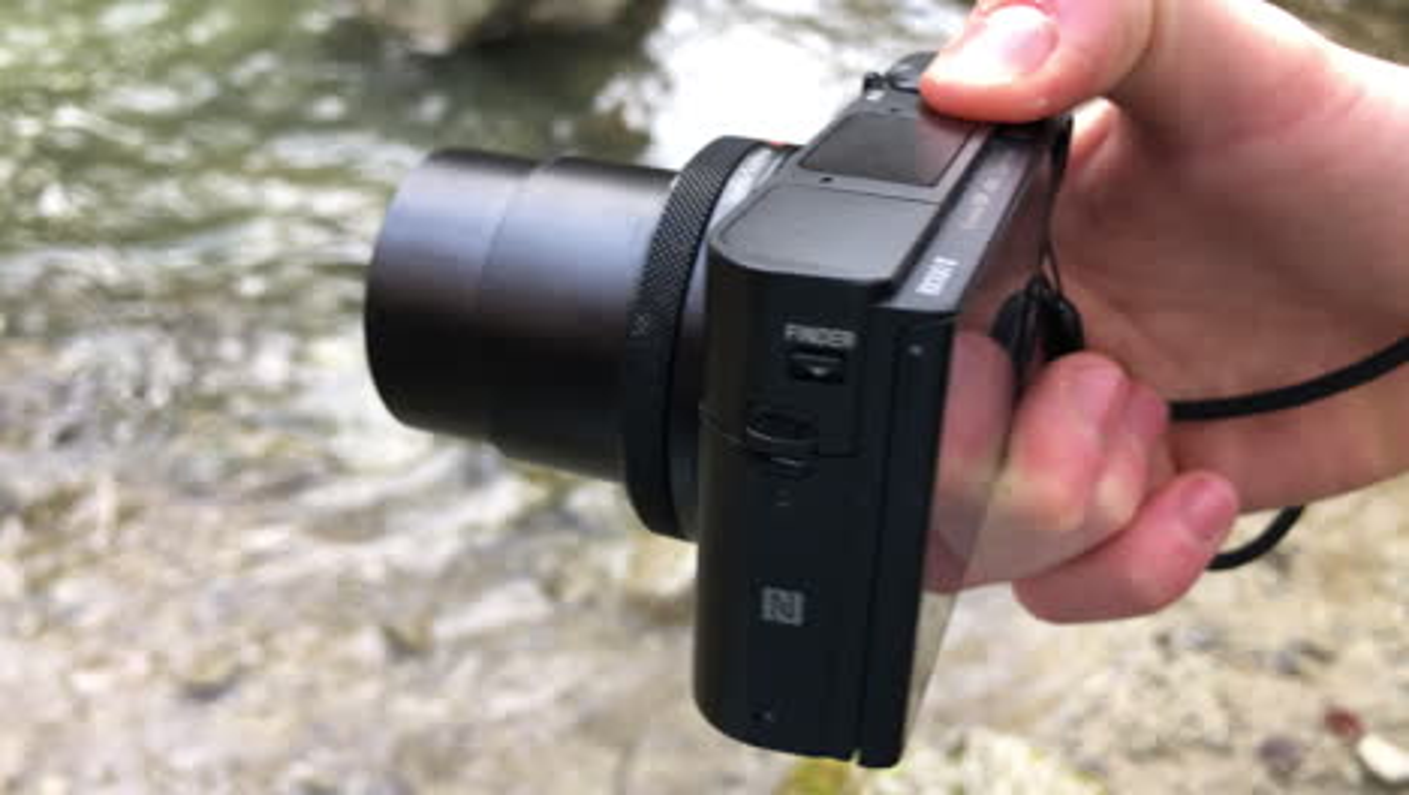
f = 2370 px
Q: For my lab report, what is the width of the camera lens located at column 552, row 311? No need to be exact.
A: Approximately 4 cm.
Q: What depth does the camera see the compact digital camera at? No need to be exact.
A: 22 cm.
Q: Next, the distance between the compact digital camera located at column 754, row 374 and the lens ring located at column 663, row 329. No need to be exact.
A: About 4 cm apart.
